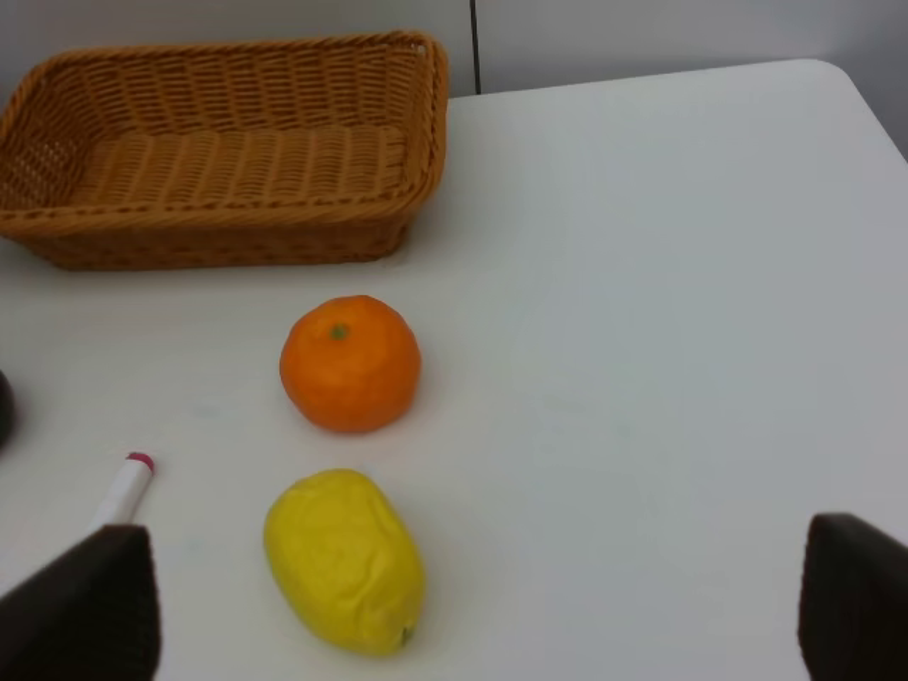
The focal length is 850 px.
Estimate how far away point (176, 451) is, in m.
0.455
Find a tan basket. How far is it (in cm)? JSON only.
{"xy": [237, 152], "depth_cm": 63.2}
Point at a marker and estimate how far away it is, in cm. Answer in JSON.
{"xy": [118, 507], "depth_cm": 42.3}
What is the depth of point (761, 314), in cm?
48.8
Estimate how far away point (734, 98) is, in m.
0.637
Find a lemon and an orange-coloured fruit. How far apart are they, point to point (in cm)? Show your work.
Lemon: pixel (345, 561), depth ~ 34.5 cm
Orange-coloured fruit: pixel (351, 361), depth ~ 41.6 cm
Offset across the image ~ 8.0 cm
Depth offset = 41.6 - 34.5 = 7.1 cm
Straight-line distance = sqrt(offset across the image**2 + depth offset**2) = sqrt(8.0**2 + 7.1**2) = 10.7 cm
